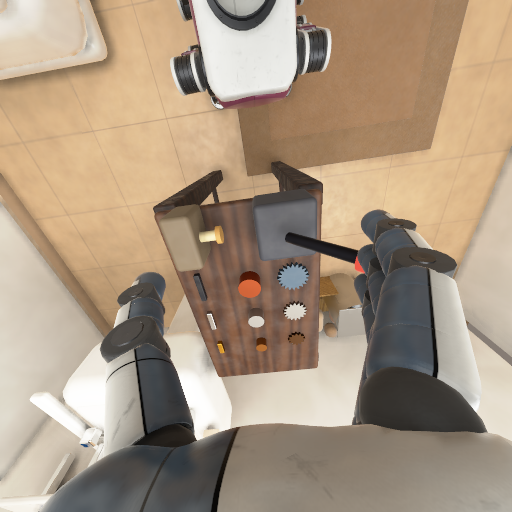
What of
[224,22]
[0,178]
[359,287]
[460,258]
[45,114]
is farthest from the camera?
[460,258]

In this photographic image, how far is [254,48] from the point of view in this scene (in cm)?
53.7

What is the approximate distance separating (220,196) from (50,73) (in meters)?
0.988

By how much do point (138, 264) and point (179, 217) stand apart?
54.36 inches

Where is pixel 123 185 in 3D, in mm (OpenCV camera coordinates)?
(-829, -441, 1231)

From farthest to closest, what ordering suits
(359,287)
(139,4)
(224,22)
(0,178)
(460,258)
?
(460,258) → (0,178) → (139,4) → (224,22) → (359,287)

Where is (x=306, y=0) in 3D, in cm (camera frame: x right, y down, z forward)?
(22.0, -111.1, 85.5)

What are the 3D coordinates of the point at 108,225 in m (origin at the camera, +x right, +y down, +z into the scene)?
(-1.017, -0.210, 1.356)

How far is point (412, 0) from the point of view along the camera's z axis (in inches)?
33.84

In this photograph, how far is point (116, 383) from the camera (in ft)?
0.216

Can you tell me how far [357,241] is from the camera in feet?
4.729

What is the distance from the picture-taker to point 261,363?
74.1cm

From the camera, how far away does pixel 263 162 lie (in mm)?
1164

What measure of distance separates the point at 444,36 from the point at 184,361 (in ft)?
5.913

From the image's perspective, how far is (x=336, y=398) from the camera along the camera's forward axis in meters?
1.161

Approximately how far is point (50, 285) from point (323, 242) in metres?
1.931

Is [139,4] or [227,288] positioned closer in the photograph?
[227,288]

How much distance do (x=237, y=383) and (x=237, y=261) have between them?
115.3 cm

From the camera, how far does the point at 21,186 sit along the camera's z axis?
4.021 ft

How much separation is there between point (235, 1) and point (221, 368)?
105.6 cm

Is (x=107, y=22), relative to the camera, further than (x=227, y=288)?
Yes

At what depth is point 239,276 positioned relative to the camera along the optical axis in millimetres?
548
